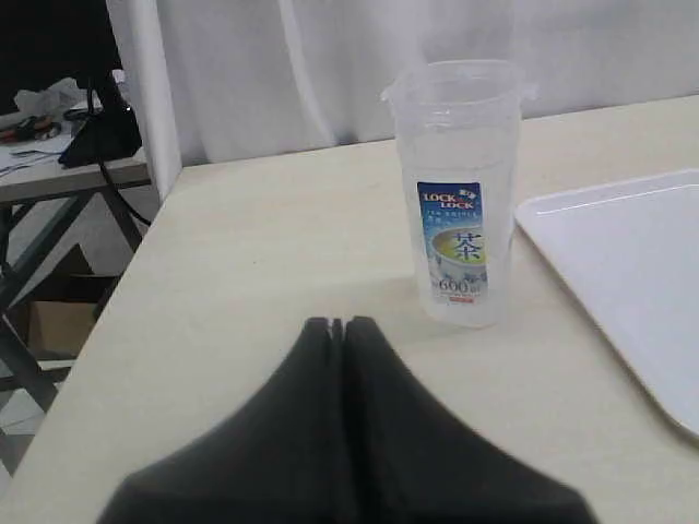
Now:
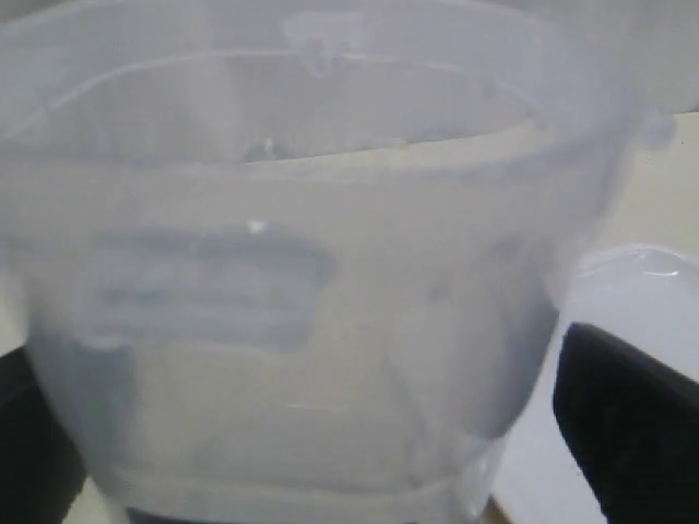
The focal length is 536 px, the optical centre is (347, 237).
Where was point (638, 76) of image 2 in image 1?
out of view
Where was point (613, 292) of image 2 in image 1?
[668, 195]
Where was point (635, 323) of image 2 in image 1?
[674, 210]
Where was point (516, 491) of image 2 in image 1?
[566, 268]
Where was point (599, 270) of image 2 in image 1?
[662, 183]
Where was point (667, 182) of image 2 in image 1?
out of view
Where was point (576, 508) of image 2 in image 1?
[595, 275]
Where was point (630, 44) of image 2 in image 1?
out of view
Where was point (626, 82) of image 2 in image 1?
out of view
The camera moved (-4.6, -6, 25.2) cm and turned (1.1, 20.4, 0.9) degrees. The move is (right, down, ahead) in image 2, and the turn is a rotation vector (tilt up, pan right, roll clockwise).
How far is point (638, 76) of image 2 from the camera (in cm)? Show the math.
Same point in image 1: out of view, so can't triangulate
Estimated depth ≈ 49.8 cm
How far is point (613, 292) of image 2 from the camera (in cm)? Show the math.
Same point in image 1: (668, 195)
Lens distortion: small
Corrected for the turn = (668, 195) rotated by (-1.1, -20.4, -0.9) degrees = (446, 207)
Parallax in x = 446 - 613 = -167 px
Pixels from centre = 446 - 347 = 99 px
Depth = (focal length * move right - pixels from centre * move ahead) / parallax = (536 * (-4.6) - 99 * 25.2) / (-167) = (-2465.6 - 2494.8) / (-167) = -4960.4 / (-167) = 29.7 cm
